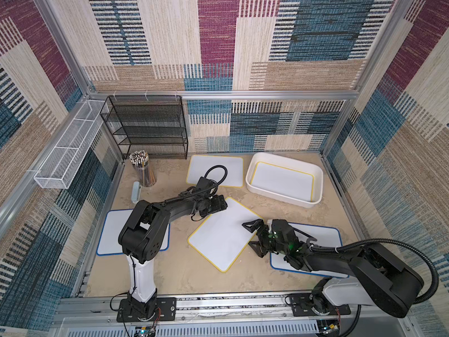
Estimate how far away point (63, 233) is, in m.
0.798
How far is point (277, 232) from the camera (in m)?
0.698
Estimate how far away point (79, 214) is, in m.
0.888
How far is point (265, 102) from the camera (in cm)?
103.5
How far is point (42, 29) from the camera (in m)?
0.715
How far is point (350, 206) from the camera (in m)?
1.054
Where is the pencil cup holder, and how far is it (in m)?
(139, 159), 0.959 m
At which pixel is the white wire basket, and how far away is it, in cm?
(57, 171), 71.5 cm
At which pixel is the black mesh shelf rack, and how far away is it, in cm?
(154, 124), 111.5 cm
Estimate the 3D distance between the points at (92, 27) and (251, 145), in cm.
87.8
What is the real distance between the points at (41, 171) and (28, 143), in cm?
9.6
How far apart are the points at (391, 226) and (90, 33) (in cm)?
133.4
